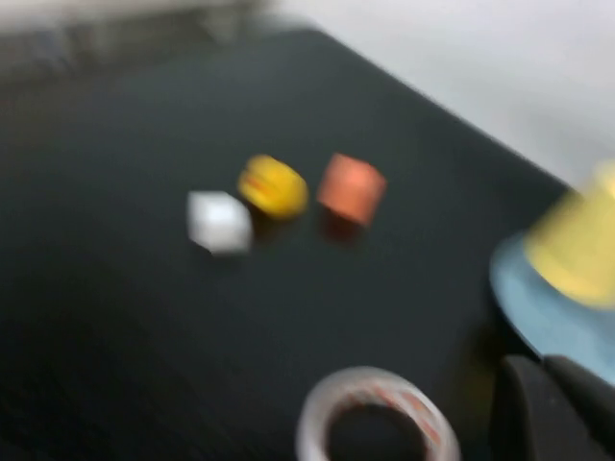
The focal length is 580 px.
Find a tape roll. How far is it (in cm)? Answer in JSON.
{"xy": [351, 388], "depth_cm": 36.5}
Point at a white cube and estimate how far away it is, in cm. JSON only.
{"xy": [218, 218], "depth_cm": 43.5}
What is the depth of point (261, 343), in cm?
39.2
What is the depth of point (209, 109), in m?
0.581
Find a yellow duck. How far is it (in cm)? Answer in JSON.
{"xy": [272, 186], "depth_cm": 47.5}
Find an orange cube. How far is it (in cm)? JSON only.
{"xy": [353, 186], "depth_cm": 48.4}
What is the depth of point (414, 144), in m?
0.604
